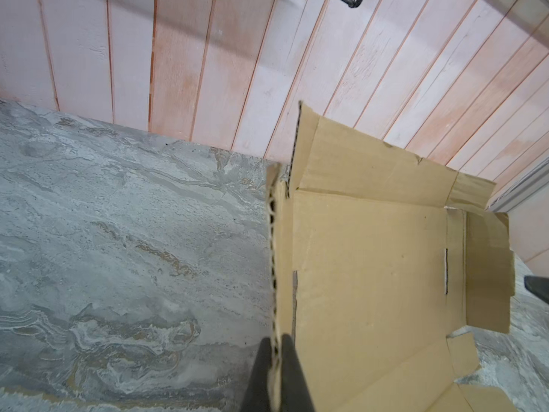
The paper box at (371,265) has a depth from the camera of 21 cm.
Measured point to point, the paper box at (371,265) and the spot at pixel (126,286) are 23 cm apart.
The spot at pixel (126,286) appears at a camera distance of 25 cm.
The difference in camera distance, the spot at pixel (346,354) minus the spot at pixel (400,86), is -26 cm.
